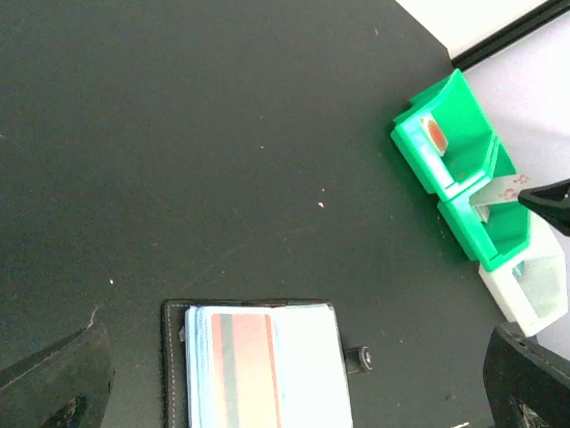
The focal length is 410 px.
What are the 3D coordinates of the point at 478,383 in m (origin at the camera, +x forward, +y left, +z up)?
(0.477, -0.230, -0.202)

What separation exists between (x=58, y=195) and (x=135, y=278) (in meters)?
0.064

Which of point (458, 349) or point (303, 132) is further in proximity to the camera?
point (458, 349)

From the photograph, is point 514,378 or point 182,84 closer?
point 514,378

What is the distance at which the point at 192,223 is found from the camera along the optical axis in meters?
0.285

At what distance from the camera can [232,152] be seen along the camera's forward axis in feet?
1.094

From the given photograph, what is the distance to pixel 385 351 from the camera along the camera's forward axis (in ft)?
1.245

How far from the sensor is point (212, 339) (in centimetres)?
25.1

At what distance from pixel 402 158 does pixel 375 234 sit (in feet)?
0.502

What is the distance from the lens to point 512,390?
0.270ft

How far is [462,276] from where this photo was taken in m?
0.539

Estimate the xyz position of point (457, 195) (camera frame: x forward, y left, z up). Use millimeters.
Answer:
(515, -221, 23)

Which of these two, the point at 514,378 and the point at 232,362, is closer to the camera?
the point at 514,378

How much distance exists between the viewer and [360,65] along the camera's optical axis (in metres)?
0.547

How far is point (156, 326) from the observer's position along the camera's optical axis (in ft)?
0.803

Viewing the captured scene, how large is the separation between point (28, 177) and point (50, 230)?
0.032 meters

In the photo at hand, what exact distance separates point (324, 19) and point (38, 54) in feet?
1.210

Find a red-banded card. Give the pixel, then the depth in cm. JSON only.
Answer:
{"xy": [244, 376], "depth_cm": 25.8}
